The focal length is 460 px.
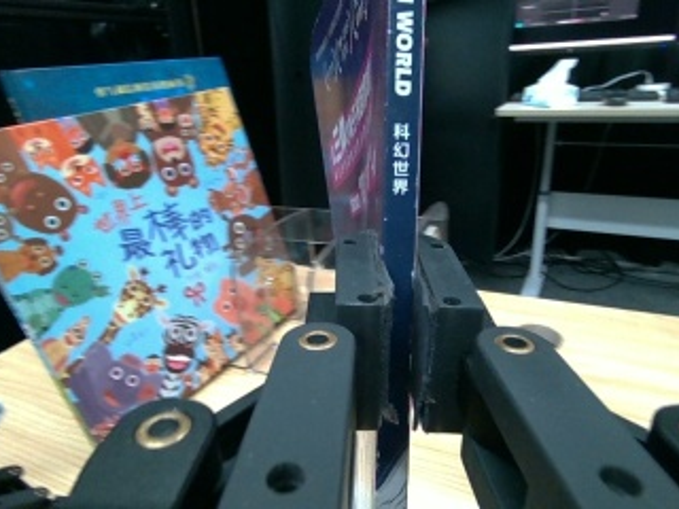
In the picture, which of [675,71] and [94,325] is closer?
[94,325]

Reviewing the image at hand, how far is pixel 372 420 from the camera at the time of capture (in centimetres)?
8.2

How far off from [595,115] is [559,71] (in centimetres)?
18.9

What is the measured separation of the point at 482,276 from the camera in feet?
6.515

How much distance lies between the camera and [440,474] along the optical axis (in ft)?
1.074

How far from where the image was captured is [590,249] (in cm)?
206.4

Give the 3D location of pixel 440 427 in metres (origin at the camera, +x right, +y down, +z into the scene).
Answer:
(0.018, 0.031, 0.083)

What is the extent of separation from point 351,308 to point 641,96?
163.3 cm

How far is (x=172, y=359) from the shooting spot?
41.6 cm

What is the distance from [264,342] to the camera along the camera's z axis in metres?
0.478

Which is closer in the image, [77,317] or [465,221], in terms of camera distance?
[77,317]

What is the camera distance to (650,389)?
1.269 feet

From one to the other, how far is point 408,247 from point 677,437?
0.047 m

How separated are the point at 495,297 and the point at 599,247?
179.5 cm

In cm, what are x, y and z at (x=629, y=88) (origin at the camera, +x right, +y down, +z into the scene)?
(104.3, -60.0, 162.0)

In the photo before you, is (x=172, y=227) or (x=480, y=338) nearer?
(x=480, y=338)

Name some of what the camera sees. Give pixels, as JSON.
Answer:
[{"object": "purple magazine", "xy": [366, 138]}]

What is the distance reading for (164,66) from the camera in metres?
0.444
